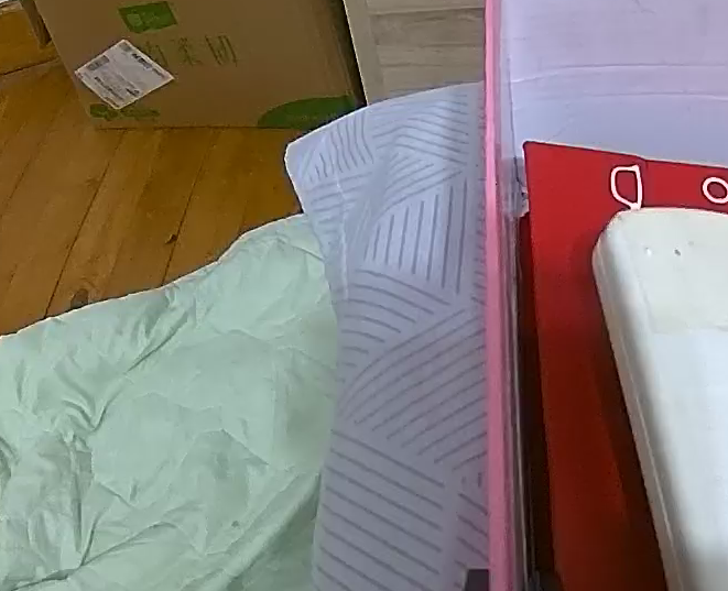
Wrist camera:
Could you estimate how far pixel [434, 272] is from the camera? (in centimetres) 25.6 cm
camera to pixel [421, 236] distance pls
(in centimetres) 27.0 cm
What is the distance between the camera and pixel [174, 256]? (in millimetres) 822 mm
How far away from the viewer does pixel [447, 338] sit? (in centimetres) 23.7 cm
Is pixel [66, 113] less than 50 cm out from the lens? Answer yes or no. no
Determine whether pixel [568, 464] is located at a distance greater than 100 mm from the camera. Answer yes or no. yes
